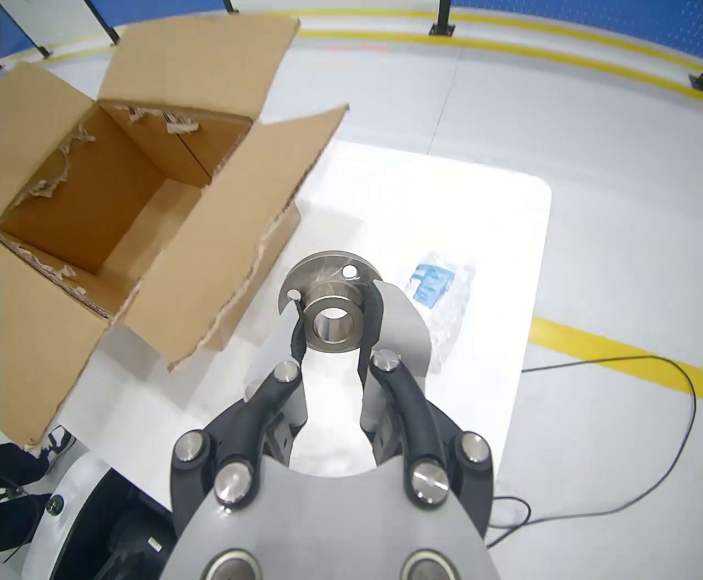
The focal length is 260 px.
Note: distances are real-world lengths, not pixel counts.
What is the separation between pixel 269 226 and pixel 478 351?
0.871 feet

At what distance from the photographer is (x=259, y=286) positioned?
1.237ft

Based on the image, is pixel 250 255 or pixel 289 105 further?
pixel 289 105

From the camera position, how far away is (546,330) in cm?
86.1

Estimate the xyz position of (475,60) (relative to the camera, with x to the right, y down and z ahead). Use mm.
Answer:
(734, -1280, 1418)

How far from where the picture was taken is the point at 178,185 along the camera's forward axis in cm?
47.7

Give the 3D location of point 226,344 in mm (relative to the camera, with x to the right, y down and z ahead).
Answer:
(-160, 78, 356)

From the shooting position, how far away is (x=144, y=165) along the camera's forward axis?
449mm

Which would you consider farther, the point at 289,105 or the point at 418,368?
the point at 289,105

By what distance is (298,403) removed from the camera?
0.275 feet

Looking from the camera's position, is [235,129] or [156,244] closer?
[235,129]

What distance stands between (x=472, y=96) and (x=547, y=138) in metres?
0.43

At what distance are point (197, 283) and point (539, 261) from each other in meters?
0.38

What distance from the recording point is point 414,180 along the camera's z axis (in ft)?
1.31

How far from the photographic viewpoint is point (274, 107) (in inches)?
59.63

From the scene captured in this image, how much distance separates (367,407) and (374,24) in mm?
2397

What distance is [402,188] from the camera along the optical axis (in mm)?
398
